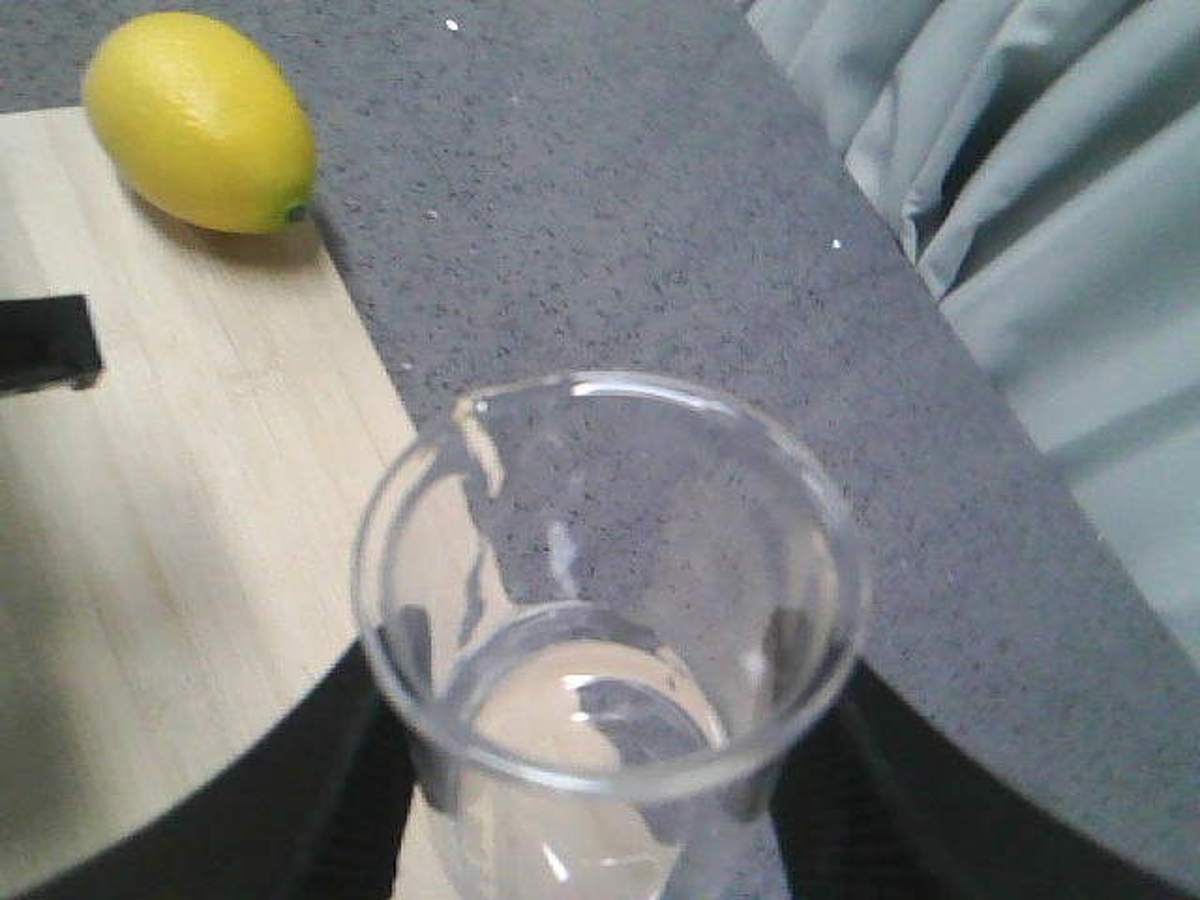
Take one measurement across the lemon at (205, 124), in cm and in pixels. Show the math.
Actual span ≈ 6.4 cm
Edge pixels: (124, 179), (281, 74)
Span in the image = √((281 - 124)² + (179 - 74)²) = 189 px
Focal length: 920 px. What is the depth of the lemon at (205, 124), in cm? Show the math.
Distance from the camera = focal length · actual span / span in the image = 920 · 6.4 / 189 = 31.2 cm
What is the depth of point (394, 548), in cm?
9.2
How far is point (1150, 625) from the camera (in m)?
0.48
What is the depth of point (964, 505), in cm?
47.0
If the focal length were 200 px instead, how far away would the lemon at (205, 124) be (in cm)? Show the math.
Distance from the camera = focal length · actual span / span in the image = 200 · 6.4 / 189 = 6.8 cm
